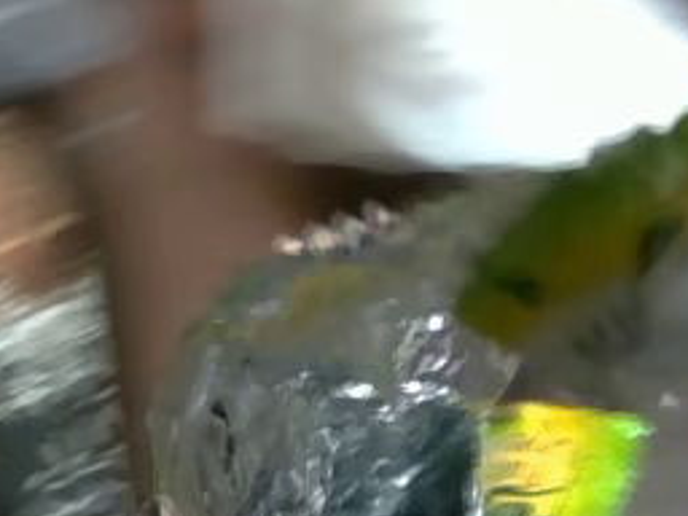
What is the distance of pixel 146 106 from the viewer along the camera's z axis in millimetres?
248

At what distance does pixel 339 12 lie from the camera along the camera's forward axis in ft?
0.803

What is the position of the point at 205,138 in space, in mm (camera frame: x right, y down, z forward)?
(-39, -34, 247)

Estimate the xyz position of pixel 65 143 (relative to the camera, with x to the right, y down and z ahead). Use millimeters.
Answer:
(-81, -33, 248)

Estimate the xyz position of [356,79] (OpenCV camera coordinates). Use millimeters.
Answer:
(2, -48, 244)

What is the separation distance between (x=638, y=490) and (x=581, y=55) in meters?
0.114

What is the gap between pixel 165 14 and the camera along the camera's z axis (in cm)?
24.8

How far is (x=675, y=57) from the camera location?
24.0cm

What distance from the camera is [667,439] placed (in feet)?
0.781

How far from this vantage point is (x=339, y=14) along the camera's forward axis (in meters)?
0.245

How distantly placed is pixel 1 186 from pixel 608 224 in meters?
0.165

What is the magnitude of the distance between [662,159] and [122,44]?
148 mm

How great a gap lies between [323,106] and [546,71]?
0.190 feet

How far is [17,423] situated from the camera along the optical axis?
243 mm

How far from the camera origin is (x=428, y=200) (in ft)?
0.784

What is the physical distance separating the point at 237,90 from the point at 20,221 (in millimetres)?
72

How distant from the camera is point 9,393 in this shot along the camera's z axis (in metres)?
0.243

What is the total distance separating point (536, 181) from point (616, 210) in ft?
0.070
